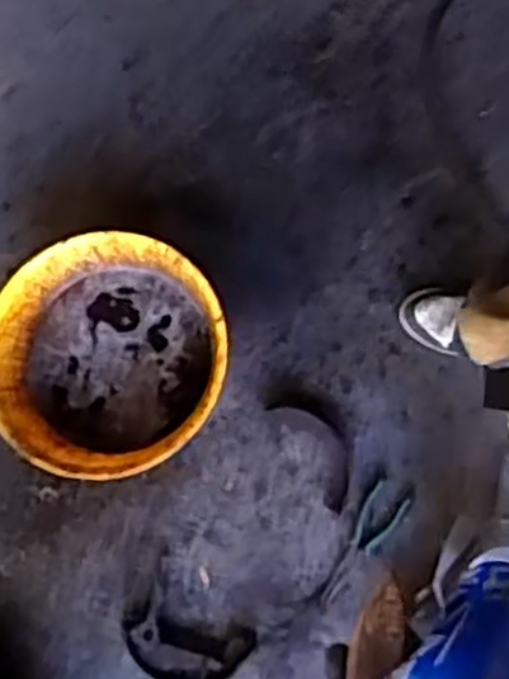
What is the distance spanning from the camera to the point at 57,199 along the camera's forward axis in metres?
1.576

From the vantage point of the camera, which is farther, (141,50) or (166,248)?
(141,50)

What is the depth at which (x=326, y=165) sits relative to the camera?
156.9 centimetres

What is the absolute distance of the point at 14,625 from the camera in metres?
1.516

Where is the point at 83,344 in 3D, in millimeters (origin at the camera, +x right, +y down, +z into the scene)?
(-269, 3, 1505)

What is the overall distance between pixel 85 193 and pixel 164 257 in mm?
251

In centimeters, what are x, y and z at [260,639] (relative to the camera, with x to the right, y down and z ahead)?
(1.4, 43.9, 145.4)

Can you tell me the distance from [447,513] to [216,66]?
84.9 centimetres

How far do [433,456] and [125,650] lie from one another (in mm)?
544

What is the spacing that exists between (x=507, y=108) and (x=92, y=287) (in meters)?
0.758

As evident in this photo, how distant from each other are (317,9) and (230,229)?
1.376 feet

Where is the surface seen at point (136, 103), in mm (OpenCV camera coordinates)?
(-199, -396, 1525)

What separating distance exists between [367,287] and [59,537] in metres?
0.615

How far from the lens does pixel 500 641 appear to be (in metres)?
0.478

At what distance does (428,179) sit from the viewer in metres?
1.508

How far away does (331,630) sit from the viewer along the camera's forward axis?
4.777ft

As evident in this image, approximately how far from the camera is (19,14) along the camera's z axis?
1.524 metres

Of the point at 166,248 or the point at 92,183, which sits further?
the point at 92,183

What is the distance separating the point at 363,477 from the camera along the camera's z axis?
1.456m

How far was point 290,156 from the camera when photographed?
1572 millimetres
